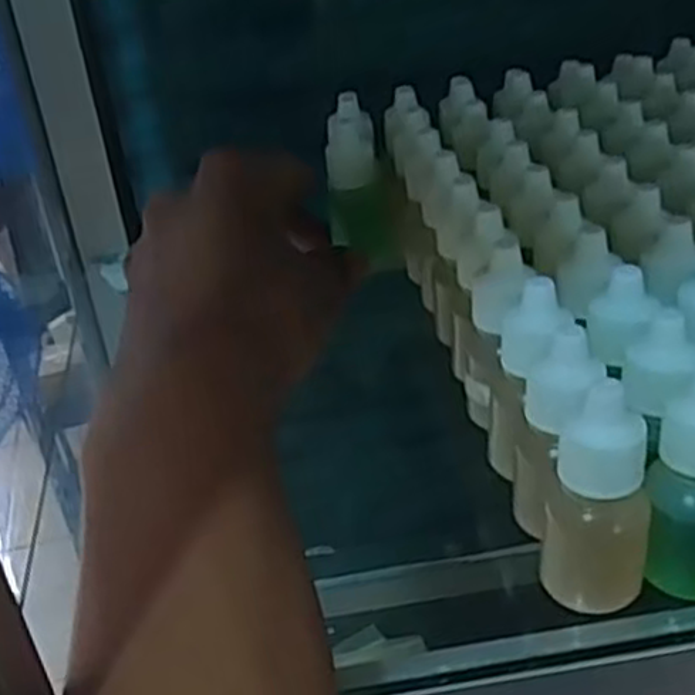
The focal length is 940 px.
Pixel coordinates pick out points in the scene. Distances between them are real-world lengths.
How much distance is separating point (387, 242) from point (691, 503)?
0.18 metres

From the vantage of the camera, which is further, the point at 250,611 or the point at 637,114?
the point at 637,114

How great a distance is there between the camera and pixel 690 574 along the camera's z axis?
0.21 m

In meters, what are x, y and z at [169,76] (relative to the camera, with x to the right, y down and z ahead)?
(-0.091, -0.139, 0.486)

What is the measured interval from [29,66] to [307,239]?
4.80 inches

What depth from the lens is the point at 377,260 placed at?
36.1cm

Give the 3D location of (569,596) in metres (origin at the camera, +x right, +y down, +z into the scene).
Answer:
(0.052, 0.058, 0.220)

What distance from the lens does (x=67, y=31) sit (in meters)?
0.35

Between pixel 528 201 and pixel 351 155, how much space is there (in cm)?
8.5

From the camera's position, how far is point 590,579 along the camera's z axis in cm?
21.4

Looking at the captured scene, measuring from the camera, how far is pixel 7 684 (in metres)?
0.17

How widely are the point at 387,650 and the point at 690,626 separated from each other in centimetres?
36.5

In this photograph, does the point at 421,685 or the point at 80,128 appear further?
the point at 80,128

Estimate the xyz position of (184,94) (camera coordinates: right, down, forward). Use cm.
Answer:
(-8.6, -13.2, 49.8)

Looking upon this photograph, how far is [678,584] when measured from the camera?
0.711ft

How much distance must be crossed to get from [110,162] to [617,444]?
0.836 ft

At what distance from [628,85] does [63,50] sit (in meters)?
0.22

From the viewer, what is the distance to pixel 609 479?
0.20 metres

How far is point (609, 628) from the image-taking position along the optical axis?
0.713ft

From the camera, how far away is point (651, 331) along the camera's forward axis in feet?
0.71

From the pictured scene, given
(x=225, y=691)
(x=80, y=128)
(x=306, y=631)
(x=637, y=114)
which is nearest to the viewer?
(x=225, y=691)

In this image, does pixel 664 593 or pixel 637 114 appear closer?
pixel 664 593

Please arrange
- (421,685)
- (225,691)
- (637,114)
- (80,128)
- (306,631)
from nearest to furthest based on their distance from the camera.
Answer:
(225,691) < (306,631) < (421,685) < (637,114) < (80,128)
